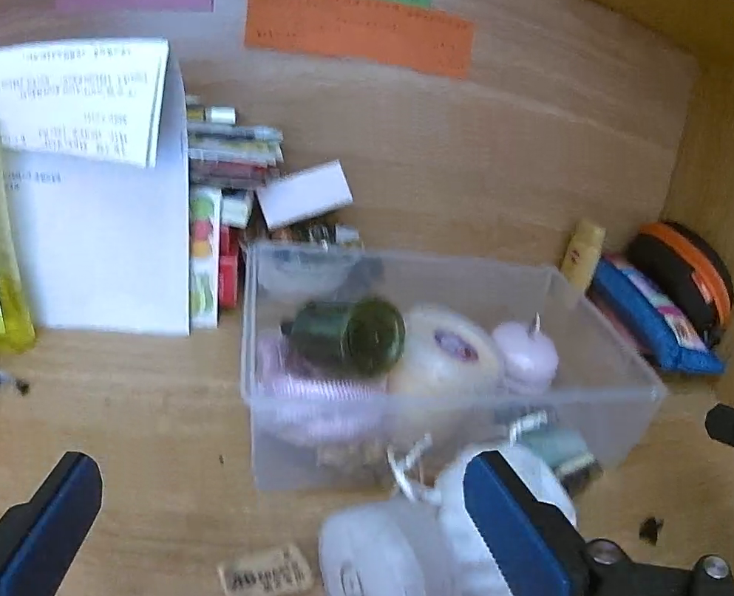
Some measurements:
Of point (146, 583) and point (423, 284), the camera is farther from point (423, 284).
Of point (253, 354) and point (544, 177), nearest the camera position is point (253, 354).
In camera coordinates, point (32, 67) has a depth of 18.7 centimeters.
